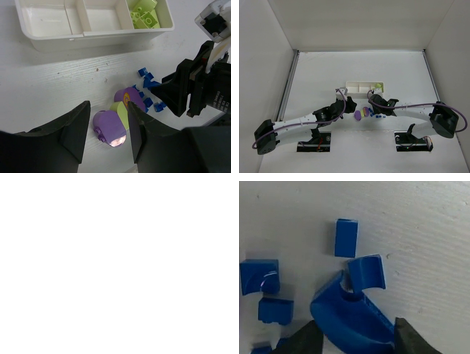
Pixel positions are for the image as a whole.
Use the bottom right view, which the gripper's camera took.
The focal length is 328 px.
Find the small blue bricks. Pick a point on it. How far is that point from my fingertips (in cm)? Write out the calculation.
Where the fingertips would meet: at (357, 326), depth ~ 14.9 cm
Small blue bricks: at (347, 238), depth ~ 14.4 cm
Forward = object depth - fingertip depth = 14.4 - 14.9 = -0.5 cm
Right of the fingertips ~ -0.4 cm
Down from the fingertips ~ -3.9 cm
Distance = sqrt(forward**2 + right**2 + down**2) = sqrt((-0.5)**2 + (-0.4)**2 + (-3.9)**2) = 4.0 cm
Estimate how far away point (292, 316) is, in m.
0.161
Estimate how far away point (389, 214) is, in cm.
15.5
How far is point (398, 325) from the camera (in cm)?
13.3
